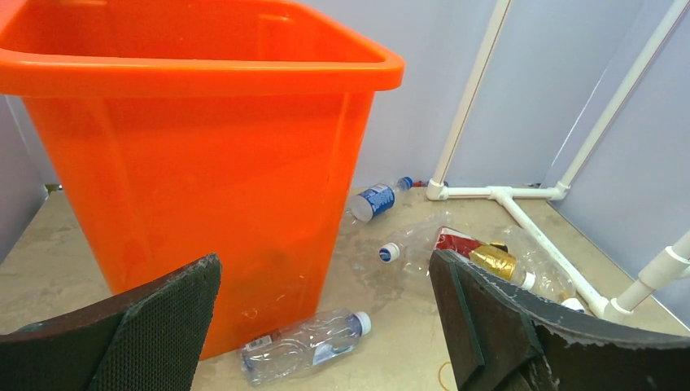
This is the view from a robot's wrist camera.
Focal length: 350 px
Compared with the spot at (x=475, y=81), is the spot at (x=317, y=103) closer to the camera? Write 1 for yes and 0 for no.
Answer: 1
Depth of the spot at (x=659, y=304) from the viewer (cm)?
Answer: 67.8
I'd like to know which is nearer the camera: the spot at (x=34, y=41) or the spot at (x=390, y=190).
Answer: spot at (x=34, y=41)
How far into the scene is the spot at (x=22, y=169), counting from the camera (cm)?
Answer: 60.4
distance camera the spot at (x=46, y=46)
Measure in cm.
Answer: 30.3
